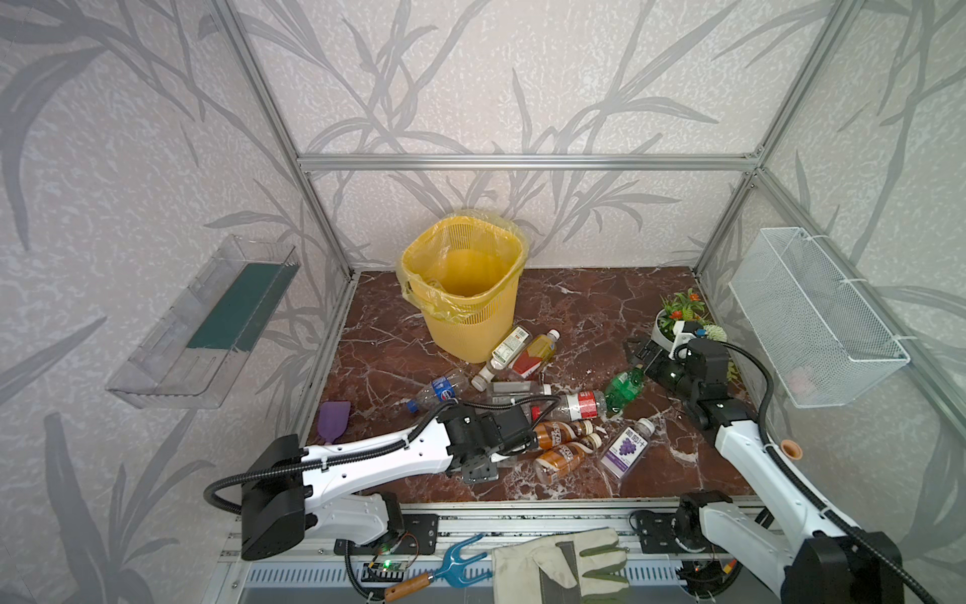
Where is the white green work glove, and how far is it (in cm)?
(570, 565), 70.7 cm
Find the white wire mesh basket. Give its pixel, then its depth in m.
(828, 340), 0.633 m
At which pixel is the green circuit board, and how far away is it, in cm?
(396, 569), 71.5 cm
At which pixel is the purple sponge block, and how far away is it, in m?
(332, 415), 0.912 m
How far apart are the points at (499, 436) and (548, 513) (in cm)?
33.3
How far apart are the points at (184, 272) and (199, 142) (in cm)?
24.5
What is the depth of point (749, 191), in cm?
100.6
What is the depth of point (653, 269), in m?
1.247
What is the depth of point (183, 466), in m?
0.654
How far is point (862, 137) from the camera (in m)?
0.712
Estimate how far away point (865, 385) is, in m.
0.663
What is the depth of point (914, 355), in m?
0.593
